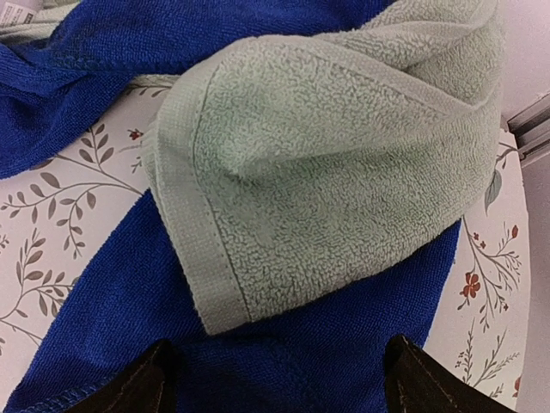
What's the distance from my viewpoint to the spot at [297, 366]?
=> 3.6 inches
Is the spot at [453, 114] or is the spot at [438, 343] the farther one from the camera?
=> the spot at [438, 343]
Where along the depth axis is the spot at [429, 127], counting from the camera?
=> 3.8 inches
Depth estimate for the spot at [185, 69], please.
=> 4.0 inches
